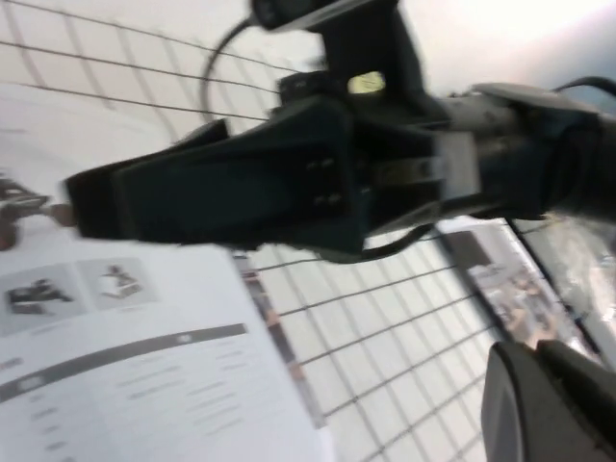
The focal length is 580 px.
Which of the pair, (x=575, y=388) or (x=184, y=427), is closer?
(x=575, y=388)

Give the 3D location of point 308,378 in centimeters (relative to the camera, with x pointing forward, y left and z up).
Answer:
(45.8, -0.3, -11.0)

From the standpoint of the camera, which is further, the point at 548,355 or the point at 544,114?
the point at 544,114

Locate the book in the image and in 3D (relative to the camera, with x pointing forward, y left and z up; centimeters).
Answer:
(115, 376), at (32.3, 10.4, -7.6)

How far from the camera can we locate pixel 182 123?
1.782 ft

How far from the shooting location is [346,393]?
478 millimetres

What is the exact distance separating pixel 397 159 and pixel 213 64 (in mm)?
458

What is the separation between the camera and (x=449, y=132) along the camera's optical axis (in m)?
0.220

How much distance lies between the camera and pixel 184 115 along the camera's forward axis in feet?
1.812

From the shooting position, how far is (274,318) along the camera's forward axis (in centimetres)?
46.1

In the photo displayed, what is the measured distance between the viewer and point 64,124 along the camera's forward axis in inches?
16.21

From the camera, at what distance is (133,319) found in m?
0.348

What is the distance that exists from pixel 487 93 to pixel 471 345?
1.479ft

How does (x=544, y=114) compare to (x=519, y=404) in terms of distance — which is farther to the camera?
(x=544, y=114)

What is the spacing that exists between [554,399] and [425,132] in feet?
0.442

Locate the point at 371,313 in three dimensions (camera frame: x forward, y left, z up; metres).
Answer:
(0.566, -0.065, -0.073)

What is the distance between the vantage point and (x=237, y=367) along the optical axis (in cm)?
38.4

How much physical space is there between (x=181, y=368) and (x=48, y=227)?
0.381 ft
